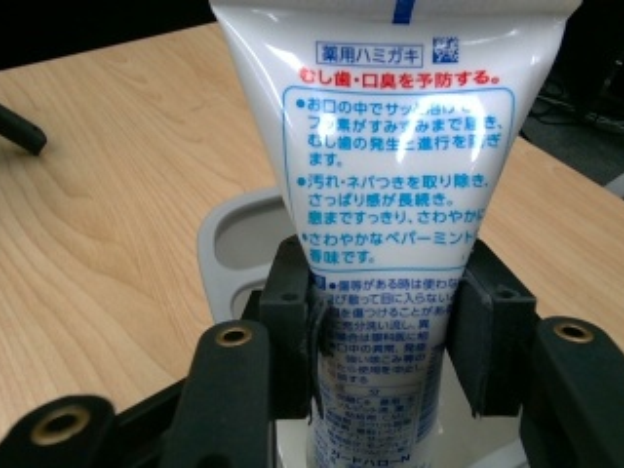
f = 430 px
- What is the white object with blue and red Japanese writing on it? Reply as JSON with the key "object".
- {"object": "toothpaste tube"}
- Is the surface at (468,291) further back in the scene than the surface at (51,385)?
- no
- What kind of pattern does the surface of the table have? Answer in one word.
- Woodgrain
- Which one is more distant from the lens: the white toothpaste tube located at (390,147) or the spot located at (225,234)?
- the spot located at (225,234)
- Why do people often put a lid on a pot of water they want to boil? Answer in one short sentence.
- The lid traps heat, so the water boils faster.
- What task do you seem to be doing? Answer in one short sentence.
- I seem to be gripping a tube of toothpaste to pick it up or put it in a holder.
